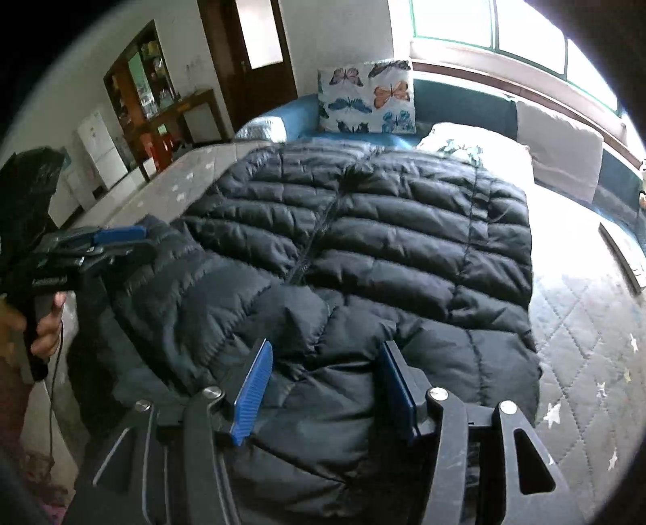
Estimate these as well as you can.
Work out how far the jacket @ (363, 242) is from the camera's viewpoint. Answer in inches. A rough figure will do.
9 inches
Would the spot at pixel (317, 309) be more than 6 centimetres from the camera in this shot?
Yes
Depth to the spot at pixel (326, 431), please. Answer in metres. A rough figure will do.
0.10 metres
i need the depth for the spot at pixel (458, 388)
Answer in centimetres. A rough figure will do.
11 centimetres
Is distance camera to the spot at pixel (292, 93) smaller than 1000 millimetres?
No
